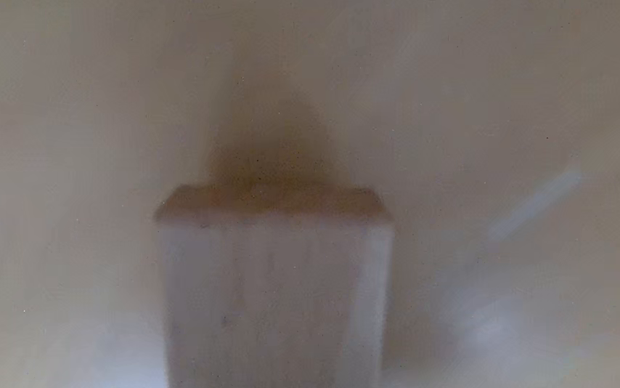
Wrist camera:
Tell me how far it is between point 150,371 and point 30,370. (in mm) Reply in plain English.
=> I'd say 24 mm.
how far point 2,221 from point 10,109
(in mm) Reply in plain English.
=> The distance is about 18 mm.
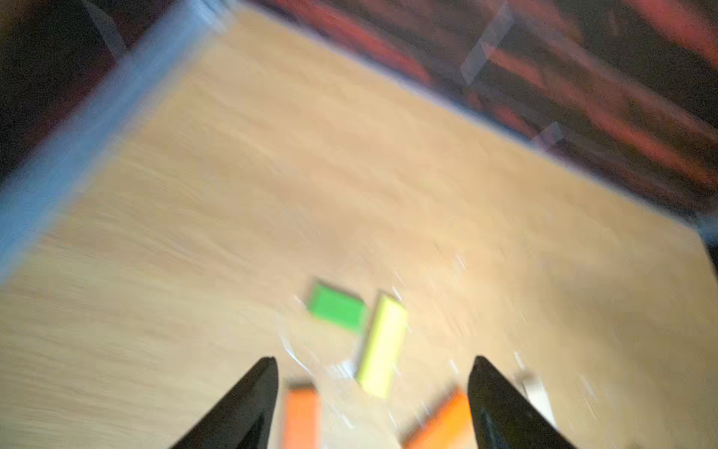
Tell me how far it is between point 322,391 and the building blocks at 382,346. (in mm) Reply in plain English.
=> I'd say 75 mm.
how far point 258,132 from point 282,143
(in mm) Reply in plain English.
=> The distance is about 34 mm.
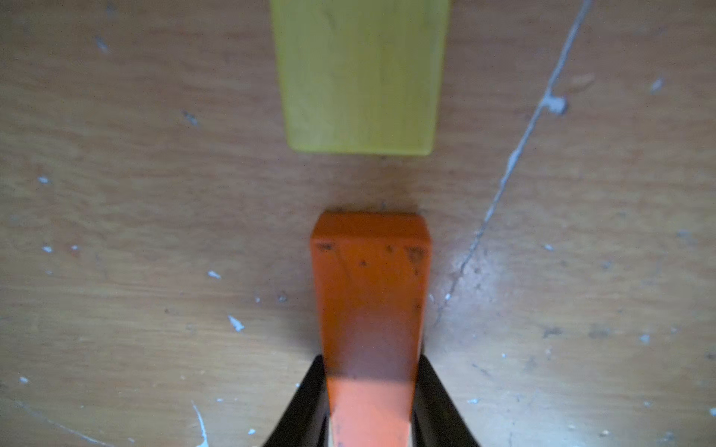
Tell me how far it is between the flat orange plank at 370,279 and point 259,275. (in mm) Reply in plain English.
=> I'd say 39 mm.
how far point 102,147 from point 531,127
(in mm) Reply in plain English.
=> The distance is about 105 mm.
